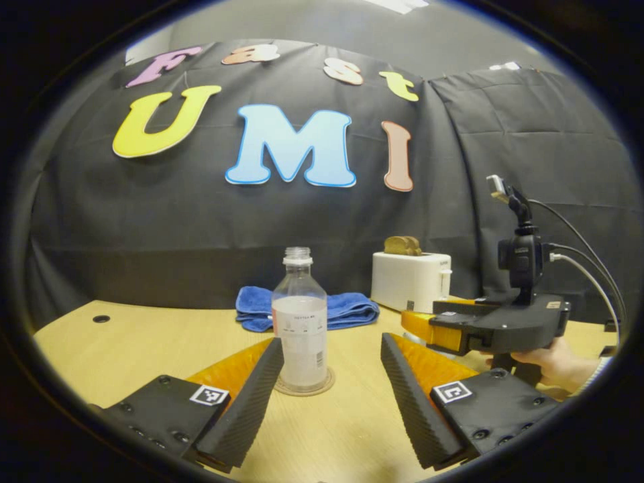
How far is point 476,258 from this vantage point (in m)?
0.75

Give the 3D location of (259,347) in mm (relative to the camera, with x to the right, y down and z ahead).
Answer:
(-40, 75, 115)

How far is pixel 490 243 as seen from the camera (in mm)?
670

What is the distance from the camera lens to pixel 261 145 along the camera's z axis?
0.49 metres

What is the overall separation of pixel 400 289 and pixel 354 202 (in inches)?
11.40

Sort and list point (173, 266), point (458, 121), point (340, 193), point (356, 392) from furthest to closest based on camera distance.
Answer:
1. point (458, 121)
2. point (340, 193)
3. point (173, 266)
4. point (356, 392)

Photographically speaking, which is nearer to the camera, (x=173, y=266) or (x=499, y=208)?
(x=173, y=266)

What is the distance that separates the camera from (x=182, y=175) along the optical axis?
1.420ft

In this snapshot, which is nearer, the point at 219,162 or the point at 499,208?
the point at 219,162

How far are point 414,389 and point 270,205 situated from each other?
1.645 ft

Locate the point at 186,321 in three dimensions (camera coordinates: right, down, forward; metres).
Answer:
(-0.307, 0.202, 0.380)

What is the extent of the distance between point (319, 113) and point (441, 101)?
748 mm

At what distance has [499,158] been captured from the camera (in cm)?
57.5

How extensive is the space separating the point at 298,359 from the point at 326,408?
0.08 meters

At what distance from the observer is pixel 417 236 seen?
662 millimetres

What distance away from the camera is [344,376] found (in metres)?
0.24

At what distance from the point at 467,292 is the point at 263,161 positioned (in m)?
0.94

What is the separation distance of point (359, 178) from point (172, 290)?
0.62 m

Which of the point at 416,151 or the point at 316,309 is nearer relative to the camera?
the point at 316,309

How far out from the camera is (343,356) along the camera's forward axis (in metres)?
0.30

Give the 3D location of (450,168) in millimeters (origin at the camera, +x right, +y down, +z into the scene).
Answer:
(521, -343, 714)

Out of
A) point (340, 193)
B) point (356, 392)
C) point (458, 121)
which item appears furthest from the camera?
point (458, 121)

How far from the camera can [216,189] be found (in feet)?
1.52
